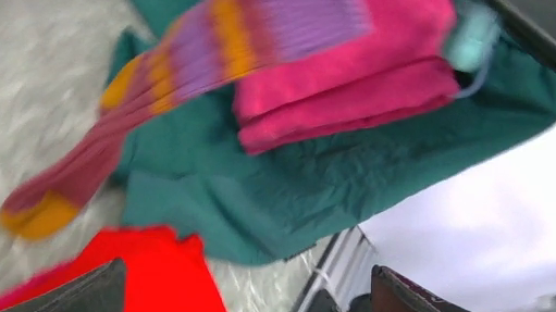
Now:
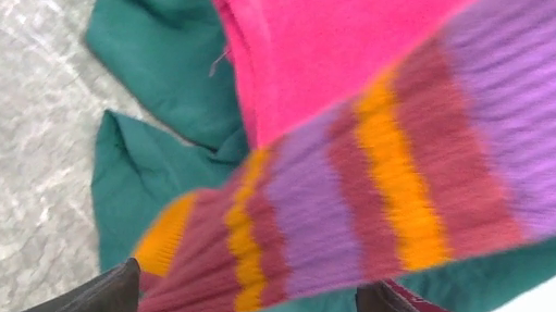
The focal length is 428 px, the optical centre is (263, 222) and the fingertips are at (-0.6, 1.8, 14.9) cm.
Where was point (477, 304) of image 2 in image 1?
[378, 201]
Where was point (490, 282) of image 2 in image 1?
[389, 187]
